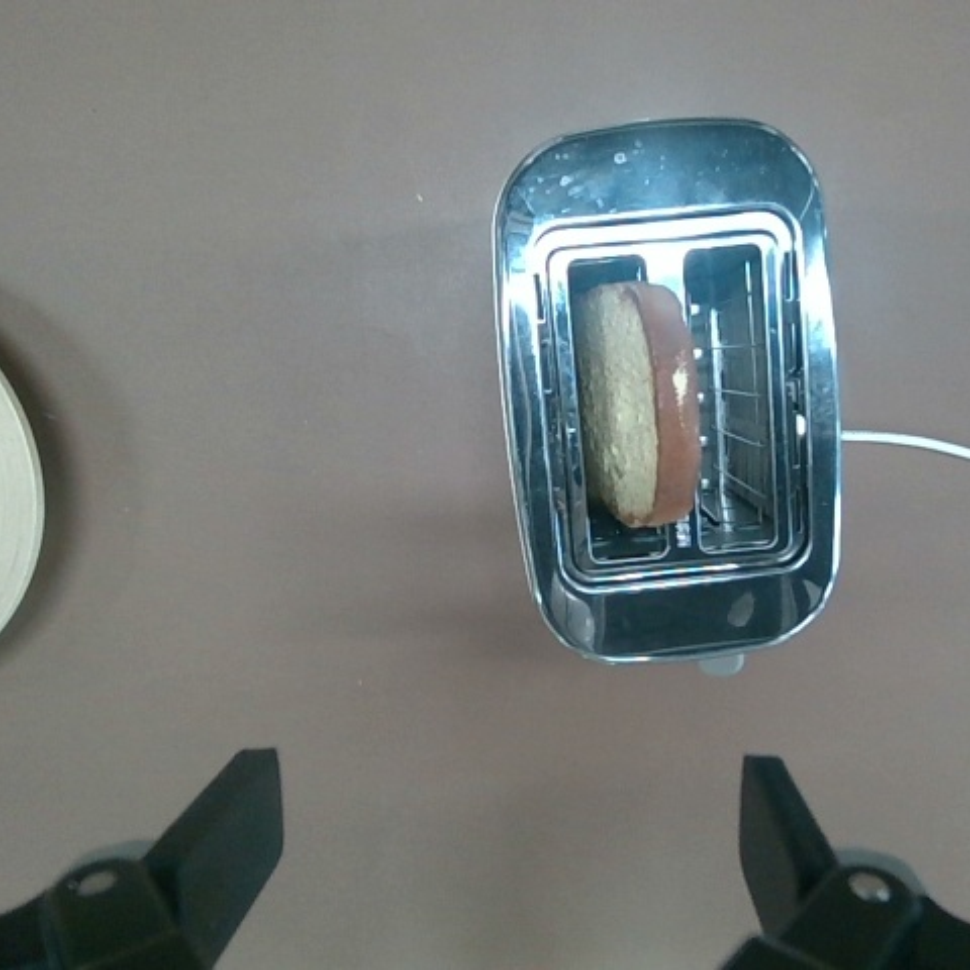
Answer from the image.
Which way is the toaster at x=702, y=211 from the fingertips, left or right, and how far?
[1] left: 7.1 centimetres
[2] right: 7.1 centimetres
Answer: [2]
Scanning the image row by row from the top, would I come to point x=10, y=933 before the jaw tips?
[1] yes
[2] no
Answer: [2]
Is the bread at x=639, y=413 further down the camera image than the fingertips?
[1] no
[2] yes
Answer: [1]
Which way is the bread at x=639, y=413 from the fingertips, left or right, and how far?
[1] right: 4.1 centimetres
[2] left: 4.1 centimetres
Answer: [1]
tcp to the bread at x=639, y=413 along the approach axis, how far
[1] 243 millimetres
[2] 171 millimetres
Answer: [2]
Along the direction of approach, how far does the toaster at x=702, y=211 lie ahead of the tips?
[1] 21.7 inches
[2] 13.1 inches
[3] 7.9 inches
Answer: [3]
